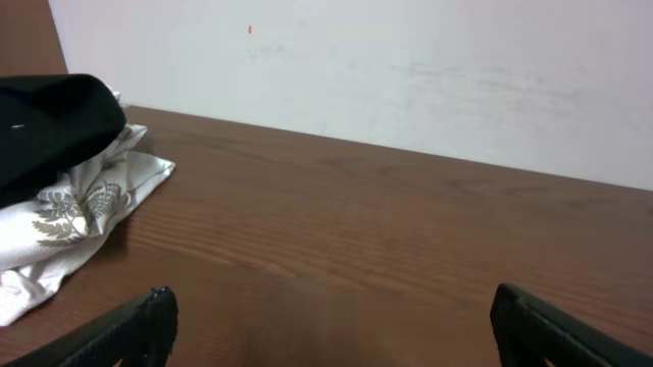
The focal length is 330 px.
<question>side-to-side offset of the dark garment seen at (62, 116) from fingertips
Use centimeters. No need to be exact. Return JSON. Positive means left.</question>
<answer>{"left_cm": 23}</answer>
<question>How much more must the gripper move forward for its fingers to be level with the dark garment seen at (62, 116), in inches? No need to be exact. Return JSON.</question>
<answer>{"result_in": 8}</answer>
